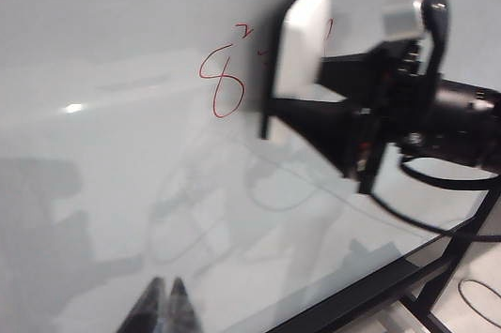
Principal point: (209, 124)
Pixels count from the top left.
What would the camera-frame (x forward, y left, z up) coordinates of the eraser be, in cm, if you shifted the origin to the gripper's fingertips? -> (22.6, -8.1, 9.9)
